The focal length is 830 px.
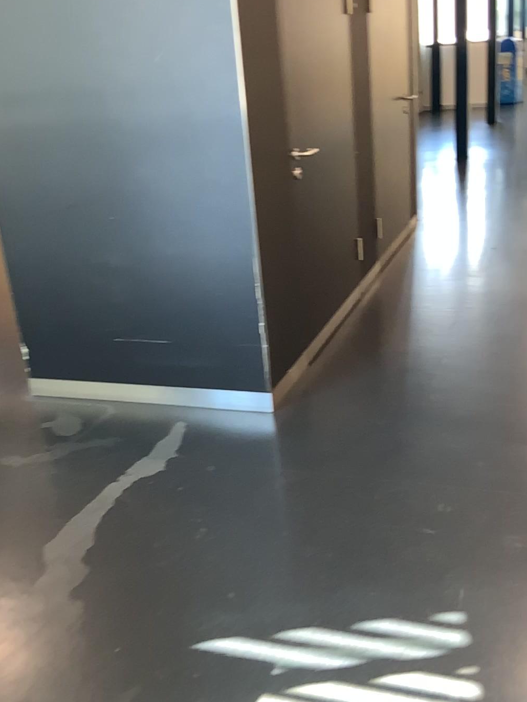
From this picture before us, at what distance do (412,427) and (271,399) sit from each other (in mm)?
666

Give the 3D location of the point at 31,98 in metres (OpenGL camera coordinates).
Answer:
(-0.94, 1.03, -3.39)

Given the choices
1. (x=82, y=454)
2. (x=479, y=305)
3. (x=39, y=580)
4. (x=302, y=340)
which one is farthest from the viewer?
(x=479, y=305)

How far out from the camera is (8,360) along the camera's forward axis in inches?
176

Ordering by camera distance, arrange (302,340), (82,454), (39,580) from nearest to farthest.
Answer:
(39,580)
(82,454)
(302,340)

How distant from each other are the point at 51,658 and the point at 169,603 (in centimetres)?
36

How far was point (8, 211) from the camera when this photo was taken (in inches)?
143

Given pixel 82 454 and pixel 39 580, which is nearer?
pixel 39 580

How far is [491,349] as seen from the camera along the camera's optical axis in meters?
4.04

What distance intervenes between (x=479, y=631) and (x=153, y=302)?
1.96m

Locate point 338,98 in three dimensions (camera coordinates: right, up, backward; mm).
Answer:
(430, 1459, -4790)

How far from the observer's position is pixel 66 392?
3875 millimetres

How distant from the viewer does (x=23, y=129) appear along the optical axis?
11.4 feet

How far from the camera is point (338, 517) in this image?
2807 mm

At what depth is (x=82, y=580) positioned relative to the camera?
2586 mm

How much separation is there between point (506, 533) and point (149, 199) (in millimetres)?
1877

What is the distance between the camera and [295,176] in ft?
13.4

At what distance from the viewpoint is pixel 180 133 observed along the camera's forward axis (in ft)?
10.6

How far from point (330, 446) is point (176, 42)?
1.65 meters

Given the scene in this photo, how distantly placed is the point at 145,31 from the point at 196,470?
5.50ft

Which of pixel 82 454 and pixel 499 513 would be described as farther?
pixel 82 454

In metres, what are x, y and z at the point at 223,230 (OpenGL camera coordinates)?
(-0.16, 0.48, -3.34)

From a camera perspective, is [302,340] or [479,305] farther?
[479,305]
